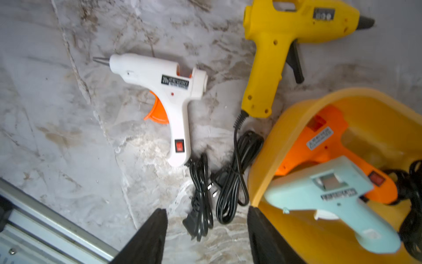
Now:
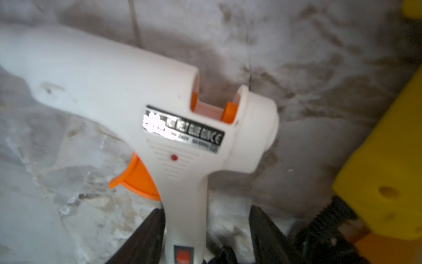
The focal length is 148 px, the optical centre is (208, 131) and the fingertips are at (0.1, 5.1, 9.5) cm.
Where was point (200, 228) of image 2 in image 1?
[185, 132]
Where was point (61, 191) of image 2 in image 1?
[117, 138]
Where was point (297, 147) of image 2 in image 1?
[225, 95]
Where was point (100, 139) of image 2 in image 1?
[138, 104]
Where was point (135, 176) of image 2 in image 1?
[156, 111]
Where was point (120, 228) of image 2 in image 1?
[147, 157]
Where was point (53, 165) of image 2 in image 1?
[114, 123]
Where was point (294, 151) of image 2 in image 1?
[224, 97]
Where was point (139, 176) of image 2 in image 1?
[158, 110]
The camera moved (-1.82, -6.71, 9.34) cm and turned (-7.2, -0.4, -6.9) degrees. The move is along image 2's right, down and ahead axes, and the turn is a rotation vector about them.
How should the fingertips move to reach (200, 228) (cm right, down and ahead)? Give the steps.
In image 1: (185, 132)
Lens distortion: small
Corrected for the turn = (185, 132) rotated by (7.2, 0.4, 6.9) degrees = (187, 111)
Shift in y = 111 - 228 = -117 px
Pixels from centre = 111 - 131 = -20 px
Depth = (focal length * move down - pixels from centre * move ahead) / shift = (148 * (-6.71) - (-20) * 9.34) / (-117) = (-993.08 - (-186.8)) / (-117) = -806.28 / (-117) = 6.9 cm
Right of the camera ~ -0.4 cm
Down from the camera ~ 4.2 cm
From the fingertips = (right, down, depth) - fingertips = (-0.4, 4.2, 6.9) - (0.1, 5.1, 9.5) = (-0.5, -0.9, -2.6) cm
Between the fingers? no
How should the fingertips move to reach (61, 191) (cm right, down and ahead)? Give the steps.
In image 1: (117, 138)
Lens distortion: small
Corrected for the turn = (117, 138) rotated by (7.2, 0.4, 6.9) degrees = (119, 108)
Shift in y = 108 - 191 = -83 px
Pixels from centre = 108 - 131 = -23 px
Depth = (focal length * move down - pixels from centre * move ahead) / shift = (148 * (-6.71) - (-23) * 9.34) / (-83) = (-993.08 - (-214.82)) / (-83) = -778.26 / (-83) = 9.4 cm
Right of the camera ~ -9.3 cm
Down from the camera ~ 3.6 cm
From the fingertips = (right, down, depth) - fingertips = (-9.3, 3.6, 9.4) - (0.1, 5.1, 9.5) = (-9.4, -1.5, -0.1) cm
Between the fingers? no
